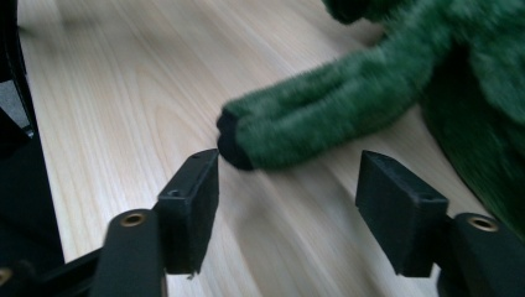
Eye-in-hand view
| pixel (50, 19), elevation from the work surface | 0.0 centimetres. |
